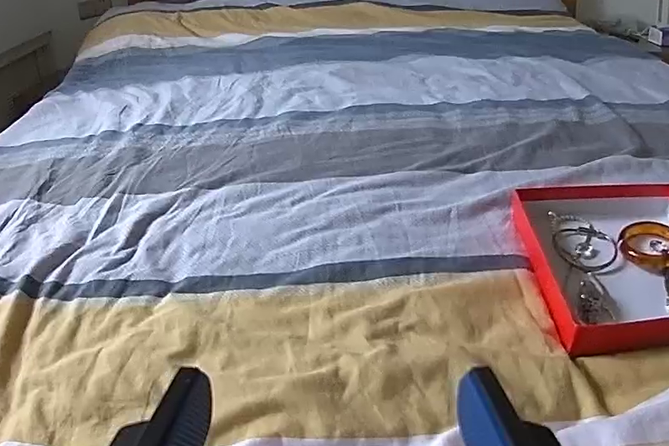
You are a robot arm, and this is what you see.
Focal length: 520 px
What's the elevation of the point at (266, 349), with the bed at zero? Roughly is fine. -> 0cm.
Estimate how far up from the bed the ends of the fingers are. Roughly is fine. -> 19cm.
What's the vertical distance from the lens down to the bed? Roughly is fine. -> 29cm.
